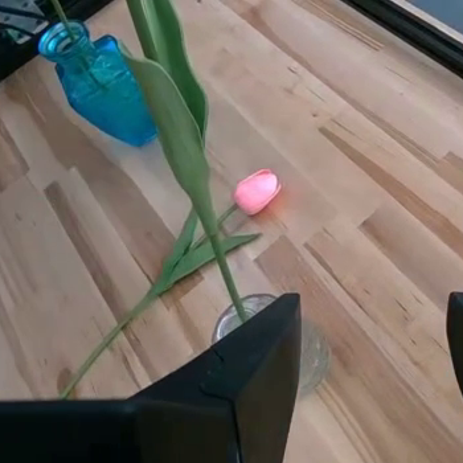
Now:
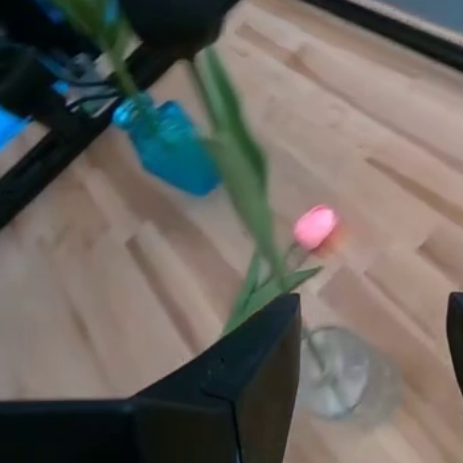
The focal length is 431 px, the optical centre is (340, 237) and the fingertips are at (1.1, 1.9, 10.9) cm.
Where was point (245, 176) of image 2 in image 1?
[182, 122]
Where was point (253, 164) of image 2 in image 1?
[191, 108]
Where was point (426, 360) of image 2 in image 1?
[355, 334]
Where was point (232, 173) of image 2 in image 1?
[167, 118]
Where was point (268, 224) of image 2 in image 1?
[204, 180]
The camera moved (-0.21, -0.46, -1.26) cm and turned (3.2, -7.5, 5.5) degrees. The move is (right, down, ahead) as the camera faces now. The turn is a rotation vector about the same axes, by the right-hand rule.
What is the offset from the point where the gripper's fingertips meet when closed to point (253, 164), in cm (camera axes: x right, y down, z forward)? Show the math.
In image 1: (191, 108)
Lens distortion: small, but there's too little parallax to triangulate reliably
Depth ≈ 17.7 cm
Right of the camera = (x - centre x) · depth / focal length = (253 - 340) · 17.7 / 431 = -3.6 cm
Down from the camera = (y - centre y) · depth / focal length = (164 - 237) · 17.7 / 431 = -3.0 cm
Offset = (right, down, depth) - fingertips = (-3.6, -3.0, 17.7) - (1.1, 1.9, 10.9) = (-4.7, -4.9, 6.8) cm
Would closing now pinch that exact spot? no
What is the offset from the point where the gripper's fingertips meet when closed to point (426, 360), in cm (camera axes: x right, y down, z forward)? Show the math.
In image 1: (355, 334)
Lens distortion: small
With the camera's turn undone = (355, 334) rotated by (-3.2, 7.5, -5.5) degrees = (423, 357)
Shift in x = 423 - 426 = -3 px, too small to triangulate
Depth ≈ 35.5 cm
Right of the camera = (x - centre x) · depth / focal length = (426 - 340) · 35.5 / 431 = 7.1 cm
Down from the camera = (y - centre y) · depth / focal length = (360 - 237) · 35.5 / 431 = 10.1 cm
Offset = (right, down, depth) - fingertips = (7.1, 10.1, 35.5) - (1.1, 1.9, 10.9) = (6.0, 8.2, 24.6) cm
Would closing now pinch that exact spot? no
